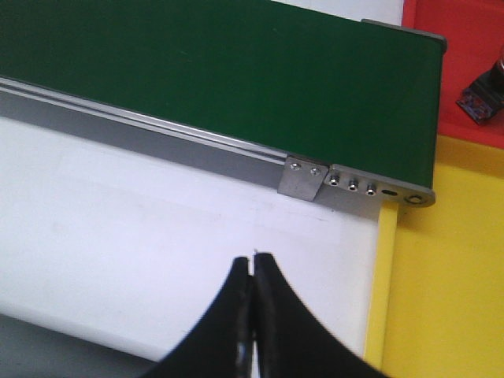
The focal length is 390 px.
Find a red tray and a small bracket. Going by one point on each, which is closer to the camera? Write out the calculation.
Red tray: at (471, 24), depth ~ 45.4 cm
Small bracket: at (303, 176), depth ~ 31.3 cm
Comparison: 31.3 < 45.4
Answer: small bracket
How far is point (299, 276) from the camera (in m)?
0.327
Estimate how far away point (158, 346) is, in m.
0.299
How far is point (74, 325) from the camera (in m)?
0.303
